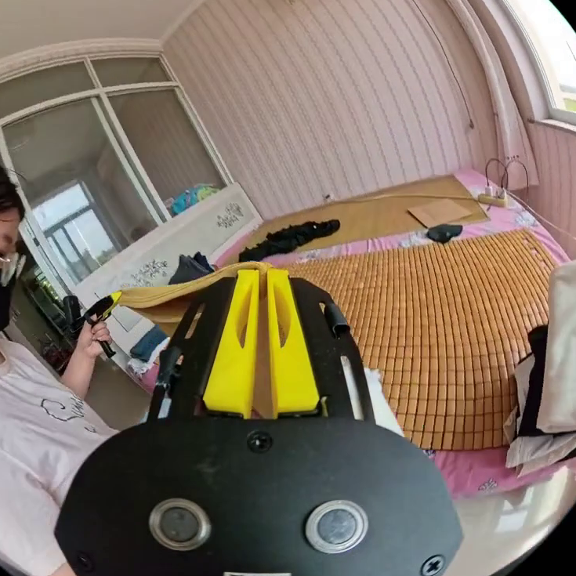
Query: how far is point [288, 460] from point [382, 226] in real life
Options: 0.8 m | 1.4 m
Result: 1.4 m
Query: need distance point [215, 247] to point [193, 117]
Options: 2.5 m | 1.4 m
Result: 1.4 m
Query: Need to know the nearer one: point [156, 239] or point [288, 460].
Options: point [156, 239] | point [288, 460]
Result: point [288, 460]
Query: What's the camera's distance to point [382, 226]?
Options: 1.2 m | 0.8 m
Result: 1.2 m
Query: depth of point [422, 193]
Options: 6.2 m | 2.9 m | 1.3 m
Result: 1.3 m
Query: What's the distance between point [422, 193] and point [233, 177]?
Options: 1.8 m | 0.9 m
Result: 1.8 m
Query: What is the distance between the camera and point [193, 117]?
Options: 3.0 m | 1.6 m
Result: 1.6 m
